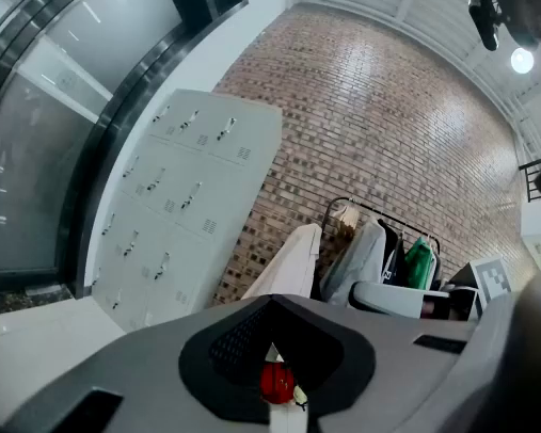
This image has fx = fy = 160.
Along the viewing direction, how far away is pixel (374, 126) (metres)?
1.320

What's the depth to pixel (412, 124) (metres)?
1.313

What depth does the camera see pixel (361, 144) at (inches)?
51.2

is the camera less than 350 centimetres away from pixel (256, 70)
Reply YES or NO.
YES

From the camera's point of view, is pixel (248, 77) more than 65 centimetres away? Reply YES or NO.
YES

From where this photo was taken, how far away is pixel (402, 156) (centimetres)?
127.7

